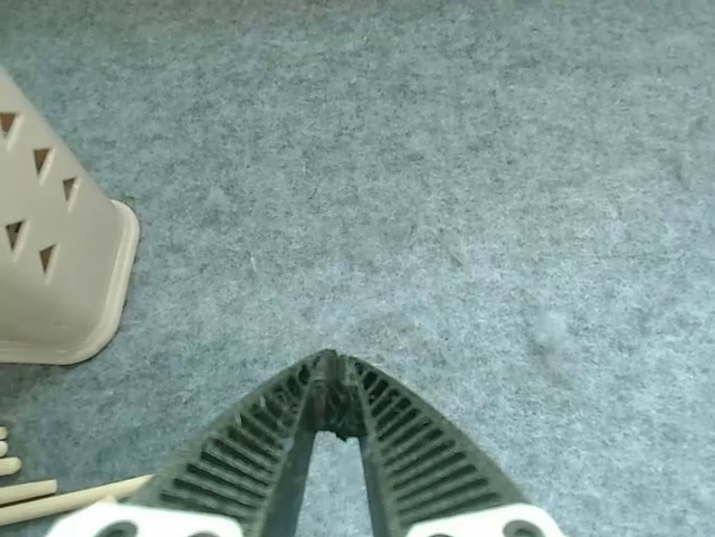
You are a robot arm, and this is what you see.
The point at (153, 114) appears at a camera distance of 245 mm.
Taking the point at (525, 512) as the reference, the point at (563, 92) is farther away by 174 mm.
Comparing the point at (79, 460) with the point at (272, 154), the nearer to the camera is the point at (79, 460).
